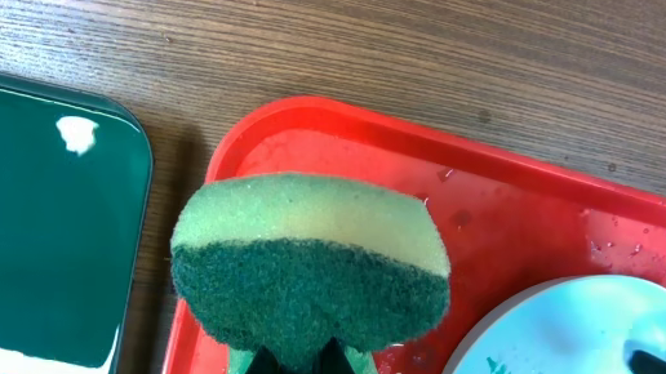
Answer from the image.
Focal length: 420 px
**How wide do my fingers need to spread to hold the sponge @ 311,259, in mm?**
39 mm

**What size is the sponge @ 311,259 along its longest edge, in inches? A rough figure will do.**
2 in

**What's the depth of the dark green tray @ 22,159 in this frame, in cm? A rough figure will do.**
19 cm

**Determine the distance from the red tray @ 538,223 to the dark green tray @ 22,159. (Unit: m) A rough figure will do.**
0.27 m

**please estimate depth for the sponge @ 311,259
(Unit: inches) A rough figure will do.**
3 in

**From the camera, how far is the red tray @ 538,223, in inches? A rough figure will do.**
9 in

